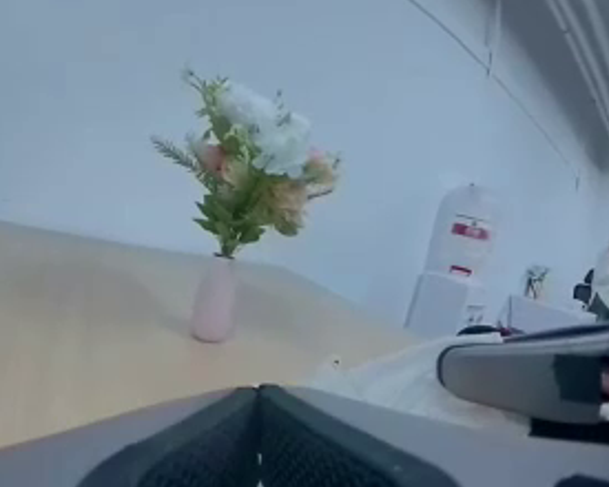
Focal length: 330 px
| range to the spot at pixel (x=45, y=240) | 0.68 meters |
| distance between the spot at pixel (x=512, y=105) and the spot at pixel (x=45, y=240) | 2.75 meters |
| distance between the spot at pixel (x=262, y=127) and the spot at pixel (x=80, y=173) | 0.74 meters |
